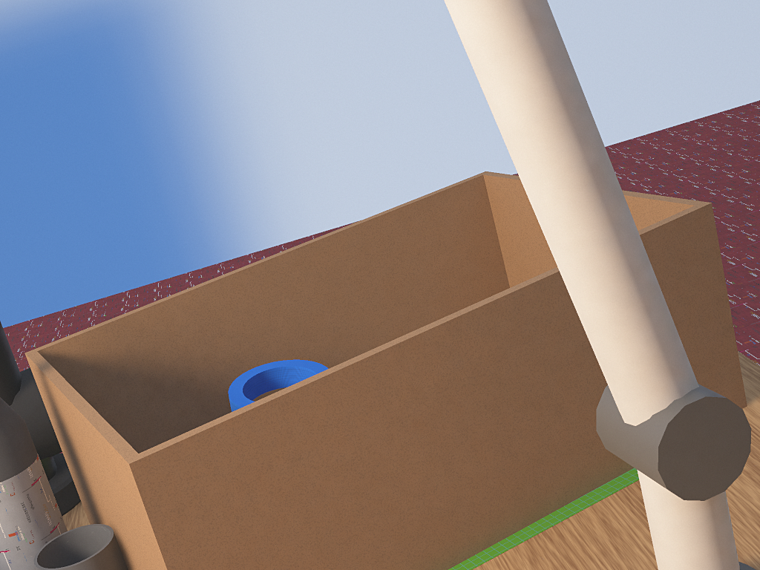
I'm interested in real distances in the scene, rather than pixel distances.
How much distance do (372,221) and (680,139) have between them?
15.479 feet

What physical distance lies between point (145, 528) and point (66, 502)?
1.519ft

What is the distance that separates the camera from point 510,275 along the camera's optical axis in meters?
1.490

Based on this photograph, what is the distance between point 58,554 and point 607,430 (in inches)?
22.91

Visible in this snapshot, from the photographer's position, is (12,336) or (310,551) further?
(12,336)

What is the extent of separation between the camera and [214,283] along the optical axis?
1313mm

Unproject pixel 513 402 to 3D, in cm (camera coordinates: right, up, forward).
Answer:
(12.0, -10.6, 105.0)

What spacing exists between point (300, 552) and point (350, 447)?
0.096 metres

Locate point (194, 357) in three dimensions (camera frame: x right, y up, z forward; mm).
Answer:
(-209, -82, 1317)

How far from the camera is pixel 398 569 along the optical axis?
1.021 m

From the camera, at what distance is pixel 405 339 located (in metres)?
0.988

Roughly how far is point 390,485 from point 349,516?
0.145ft

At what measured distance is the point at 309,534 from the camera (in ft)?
3.195

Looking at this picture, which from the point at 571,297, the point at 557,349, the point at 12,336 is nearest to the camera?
the point at 571,297

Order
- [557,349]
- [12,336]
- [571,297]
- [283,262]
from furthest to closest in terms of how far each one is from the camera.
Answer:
[12,336], [283,262], [557,349], [571,297]

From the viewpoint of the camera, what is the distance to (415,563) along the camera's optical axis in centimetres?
102.9

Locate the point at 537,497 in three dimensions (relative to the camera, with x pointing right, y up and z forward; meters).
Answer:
(0.146, -0.197, 1.081)

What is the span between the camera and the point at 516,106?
71.0 centimetres

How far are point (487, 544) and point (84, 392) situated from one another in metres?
0.479

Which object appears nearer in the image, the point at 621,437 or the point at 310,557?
the point at 621,437

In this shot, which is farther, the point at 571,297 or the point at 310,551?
the point at 310,551

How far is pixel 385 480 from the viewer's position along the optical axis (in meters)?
1.000

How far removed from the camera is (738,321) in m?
3.596
